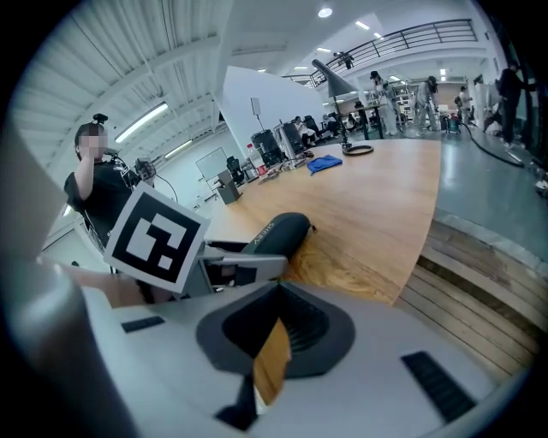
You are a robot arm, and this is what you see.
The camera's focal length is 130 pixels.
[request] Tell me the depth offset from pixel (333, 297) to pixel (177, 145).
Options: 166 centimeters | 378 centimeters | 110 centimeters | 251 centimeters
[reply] 378 centimeters
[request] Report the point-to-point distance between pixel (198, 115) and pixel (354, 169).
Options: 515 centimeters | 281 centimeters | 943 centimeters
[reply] 515 centimeters
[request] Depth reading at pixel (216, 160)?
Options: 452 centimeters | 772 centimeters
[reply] 452 centimeters
